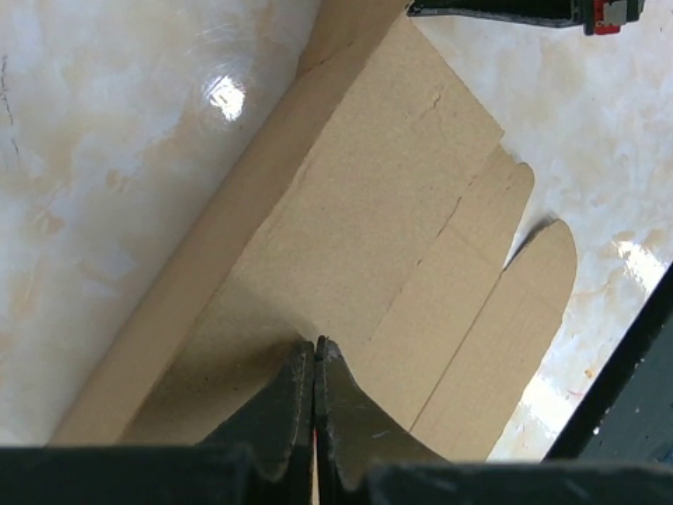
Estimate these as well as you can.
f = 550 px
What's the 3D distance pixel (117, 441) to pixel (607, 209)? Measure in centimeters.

28.5

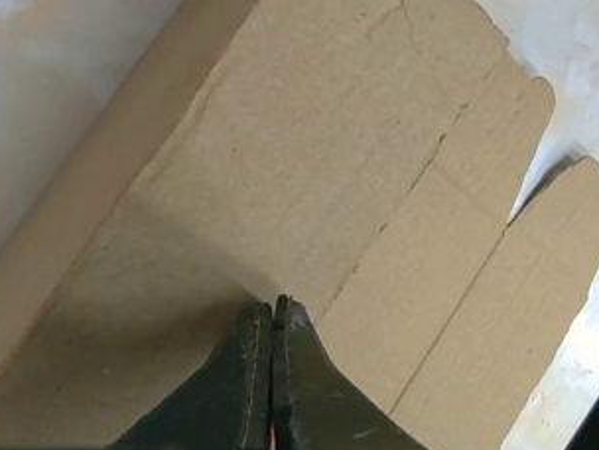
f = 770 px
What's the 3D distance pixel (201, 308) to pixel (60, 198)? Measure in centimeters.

5.9

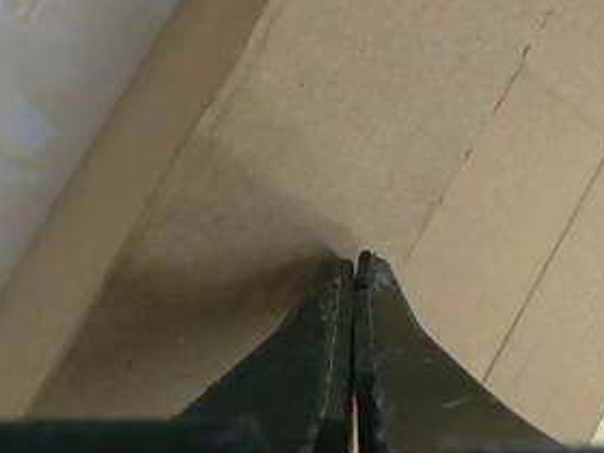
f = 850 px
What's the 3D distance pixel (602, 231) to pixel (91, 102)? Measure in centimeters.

16.8

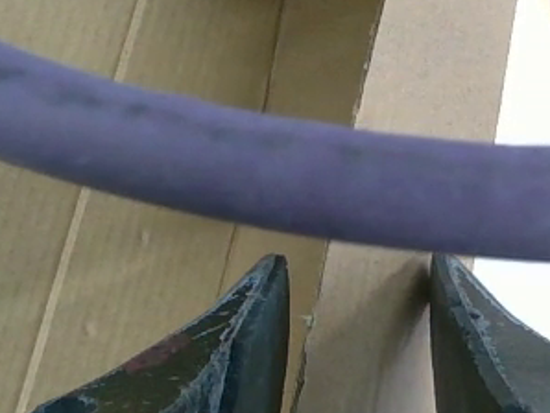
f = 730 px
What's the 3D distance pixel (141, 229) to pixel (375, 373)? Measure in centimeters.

9.5

